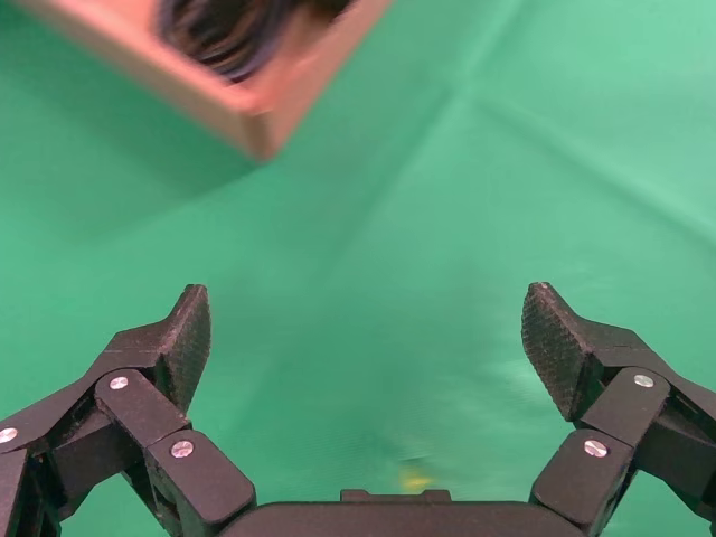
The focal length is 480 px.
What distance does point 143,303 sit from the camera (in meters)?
0.271

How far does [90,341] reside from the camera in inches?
10.48

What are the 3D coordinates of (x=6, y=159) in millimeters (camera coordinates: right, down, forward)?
(-210, -65, 277)

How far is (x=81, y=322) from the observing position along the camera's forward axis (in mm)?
268

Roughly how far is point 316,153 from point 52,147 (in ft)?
0.520

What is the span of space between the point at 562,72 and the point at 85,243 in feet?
0.971

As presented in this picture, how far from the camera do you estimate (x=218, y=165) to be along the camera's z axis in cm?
28.1

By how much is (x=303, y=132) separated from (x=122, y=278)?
0.448 feet

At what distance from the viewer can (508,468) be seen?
0.264 metres

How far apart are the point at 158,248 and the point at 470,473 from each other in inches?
8.49

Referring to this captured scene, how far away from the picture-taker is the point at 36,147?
0.913 feet

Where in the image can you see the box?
(256,110)

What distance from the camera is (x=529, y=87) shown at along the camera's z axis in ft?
0.946

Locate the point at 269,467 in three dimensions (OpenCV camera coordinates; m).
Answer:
(-0.050, 0.110, 0.264)

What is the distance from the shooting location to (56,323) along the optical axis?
10.54 inches
